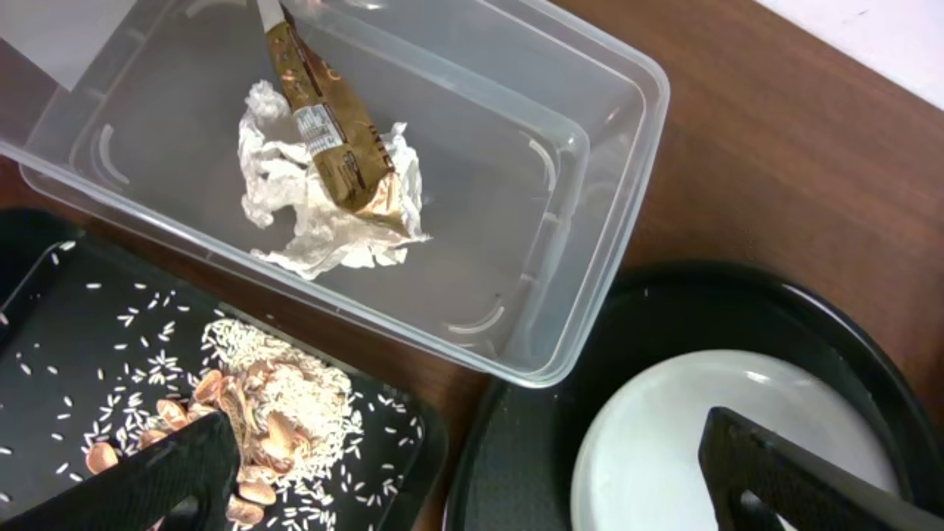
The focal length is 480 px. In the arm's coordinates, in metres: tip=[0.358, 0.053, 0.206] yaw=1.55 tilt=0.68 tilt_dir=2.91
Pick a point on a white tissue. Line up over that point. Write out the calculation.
White tissue: pixel (335, 238)
Spot straight below the gripper: (413, 389)
Gap right in the picture ~ -0.048 m
Gap up in the picture ~ 0.083 m
Picture right, in the arm's axes = (cos(yaw), sin(yaw)) = (cos(1.55), sin(1.55)) = (0.021, 1.000)
Picture up, in the arm's axes = (-sin(yaw), cos(yaw)) = (-1.000, 0.021)
Move = gap right * picture right + gap up * picture up = -0.048 * (0.021, 1.000) + 0.083 * (-1.000, 0.021) = (-0.084, -0.046) m
New position = tip + move = (0.358, 0.053) + (-0.084, -0.046) = (0.274, 0.007) m
Distance to move = sqrt((-0.084)**2 + (-0.046)**2) = 0.096 m
Lined up before moving (within 0.02 m)? 0.096 >= 0.02, so no
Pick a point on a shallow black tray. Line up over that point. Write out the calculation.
Shallow black tray: pixel (683, 309)
Spot straight below the gripper: (413, 389)
Gap right in the picture ~ 0.192 m
Gap up in the picture ~ 0.057 m
Picture right, in the arm's axes = (cos(yaw), sin(yaw)) = (cos(1.55), sin(1.55)) = (0.021, 1.000)
Picture up, in the arm's axes = (-sin(yaw), cos(yaw)) = (-1.000, 0.021)
Move = gap right * picture right + gap up * picture up = 0.192 * (0.021, 1.000) + 0.057 * (-1.000, 0.021) = (-0.053, 0.193) m
New position = tip + move = (0.358, 0.053) + (-0.053, 0.193) = (0.305, 0.246) m
Distance to move = sqrt((-0.053)**2 + 0.193**2) = 0.200 m
Lined up before moving (within 0.02 m)? 0.200 >= 0.02, so no
